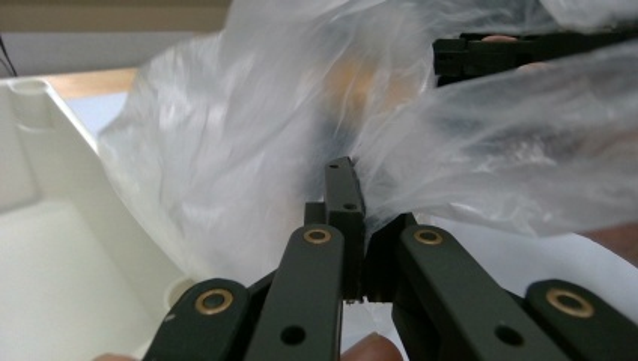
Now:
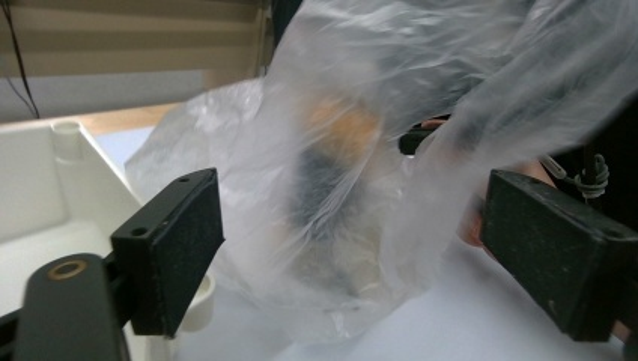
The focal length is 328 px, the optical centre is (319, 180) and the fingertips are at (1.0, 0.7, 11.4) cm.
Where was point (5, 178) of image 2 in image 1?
out of view
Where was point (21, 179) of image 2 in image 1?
out of view
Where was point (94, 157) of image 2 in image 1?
[65, 124]
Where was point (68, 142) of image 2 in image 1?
[32, 105]
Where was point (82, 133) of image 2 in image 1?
[49, 94]
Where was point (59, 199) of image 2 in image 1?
[27, 173]
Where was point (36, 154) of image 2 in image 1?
out of view
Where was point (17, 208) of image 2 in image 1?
out of view
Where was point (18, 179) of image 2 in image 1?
out of view
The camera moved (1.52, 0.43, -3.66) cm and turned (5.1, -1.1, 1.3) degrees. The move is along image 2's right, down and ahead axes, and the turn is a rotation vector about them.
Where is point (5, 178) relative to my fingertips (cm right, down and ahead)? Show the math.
In image 1: out of view, so can't triangulate
Depth by eye ≈ 22.3 cm
Right of the camera ≈ -21.6 cm
Down from the camera ≈ -0.2 cm
Offset = (right, down, depth) - fingertips = (-21.6, -0.2, 22.3) - (1.0, 0.7, 11.4) = (-22.6, -0.9, 10.9) cm
Would closing now pinch that exact spot? no
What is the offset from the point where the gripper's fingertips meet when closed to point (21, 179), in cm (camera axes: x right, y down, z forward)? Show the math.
In image 1: out of view, so can't triangulate
Depth by eye ≈ 23.0 cm
Right of the camera ≈ -21.1 cm
Down from the camera ≈ -0.1 cm
Offset = (right, down, depth) - fingertips = (-21.1, -0.1, 23.0) - (1.0, 0.7, 11.4) = (-22.1, -0.8, 11.6) cm
Would closing now pinch that exact spot? no
